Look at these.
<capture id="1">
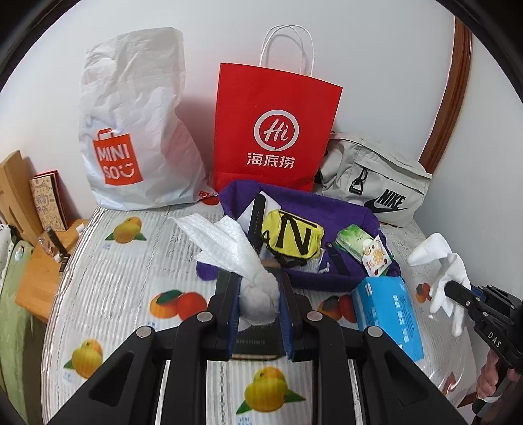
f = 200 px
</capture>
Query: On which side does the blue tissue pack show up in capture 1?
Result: right
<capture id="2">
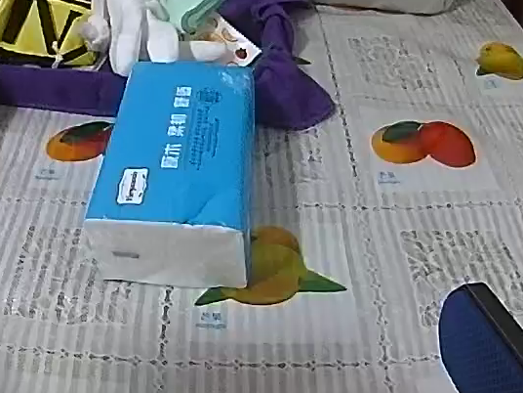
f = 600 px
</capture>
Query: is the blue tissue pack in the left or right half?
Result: left
